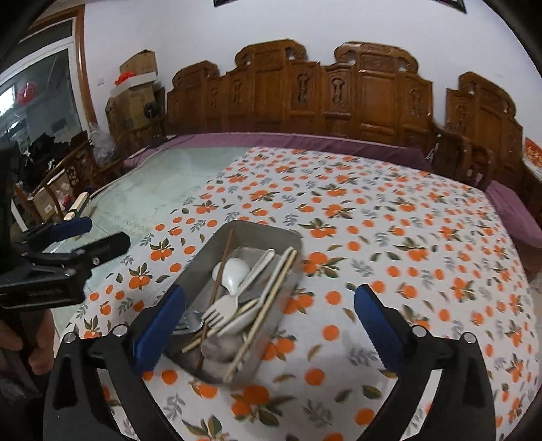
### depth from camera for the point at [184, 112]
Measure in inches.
60 in

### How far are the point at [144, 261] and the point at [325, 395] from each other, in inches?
14 in

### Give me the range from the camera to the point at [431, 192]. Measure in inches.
16 in

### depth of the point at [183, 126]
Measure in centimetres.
158 cm

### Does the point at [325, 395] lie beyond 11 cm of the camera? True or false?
true

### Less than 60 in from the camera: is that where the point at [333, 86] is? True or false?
true

